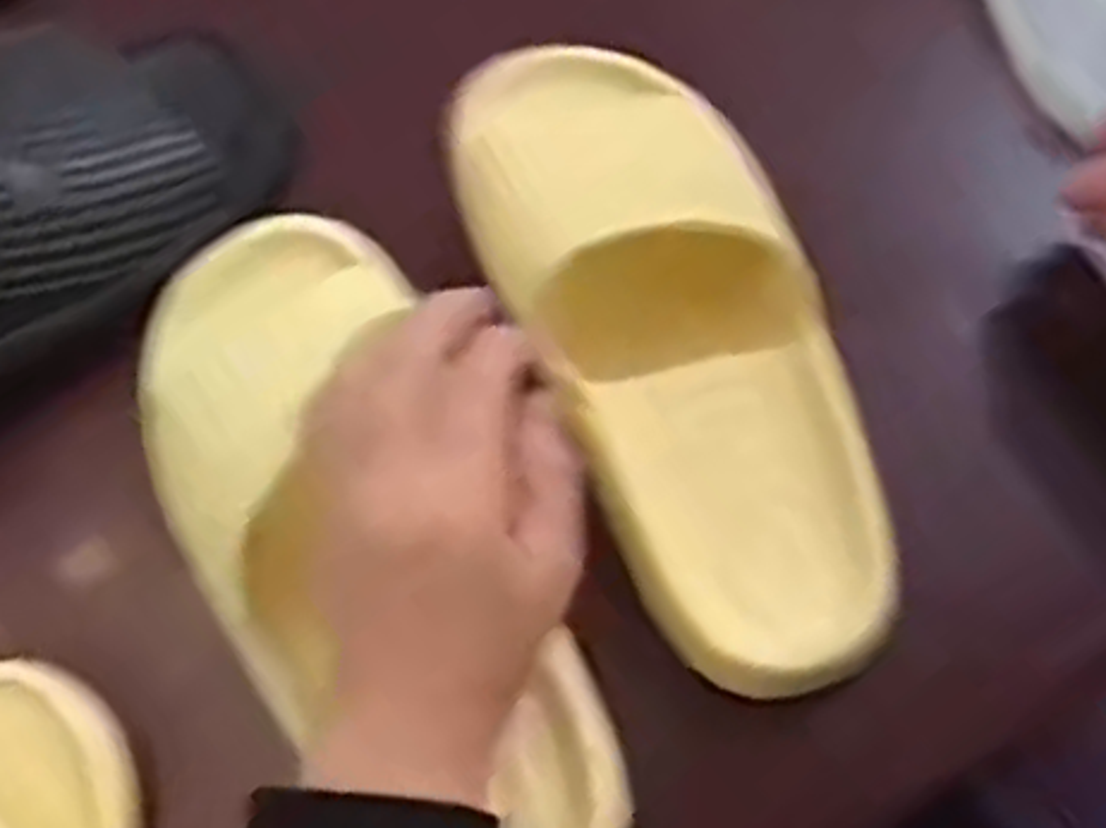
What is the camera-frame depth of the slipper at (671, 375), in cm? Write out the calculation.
Opposite edges: (541, 46), (846, 680)
Real span across the line of sight ≈ 25.3 cm
Apparent span = sqrt((846 - 541)^2 + (680 - 46)^2) = 704 px
Focal length ≈ 1440 px
Depth = focal length * real span / apparent span = 1440 * 25.3 / 704 = 51.8 cm
